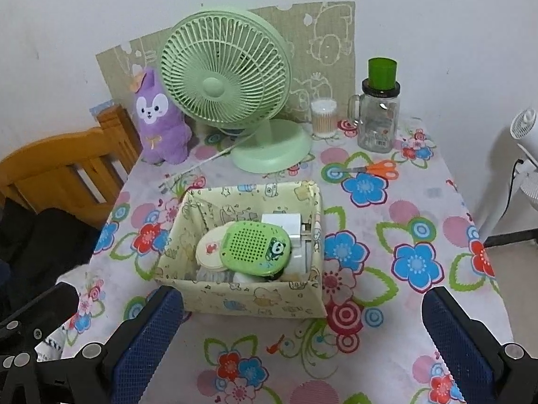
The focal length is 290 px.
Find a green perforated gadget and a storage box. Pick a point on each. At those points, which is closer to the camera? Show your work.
Green perforated gadget: at (253, 248), depth ≈ 36.9 cm
Storage box: at (206, 208), depth ≈ 42.5 cm
Compare the depths: 36.9 < 42.5
Closer to the camera: green perforated gadget
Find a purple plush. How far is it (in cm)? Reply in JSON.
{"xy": [164, 134], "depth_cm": 56.5}
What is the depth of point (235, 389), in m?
0.302
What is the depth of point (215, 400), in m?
0.292
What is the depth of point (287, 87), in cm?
40.7
